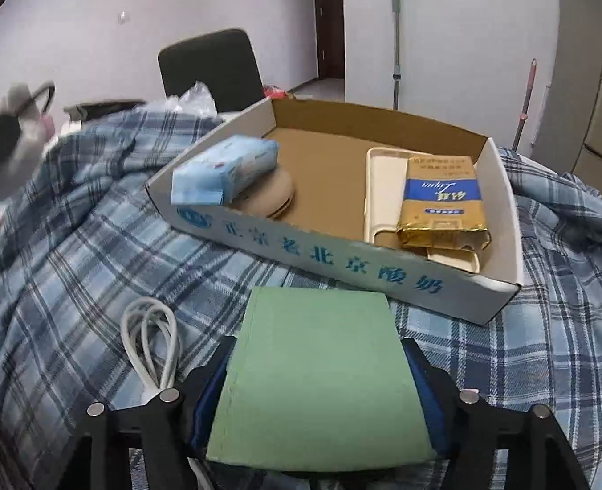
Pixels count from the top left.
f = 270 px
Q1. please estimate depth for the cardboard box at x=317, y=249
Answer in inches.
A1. 5.4 inches

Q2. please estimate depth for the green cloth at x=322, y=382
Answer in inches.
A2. 3.4 inches

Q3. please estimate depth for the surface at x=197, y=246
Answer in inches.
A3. 7.4 inches

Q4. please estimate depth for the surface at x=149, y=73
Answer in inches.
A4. 53.8 inches

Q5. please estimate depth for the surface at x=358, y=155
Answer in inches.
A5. 9.7 inches

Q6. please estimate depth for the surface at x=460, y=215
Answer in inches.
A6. 5.7 inches

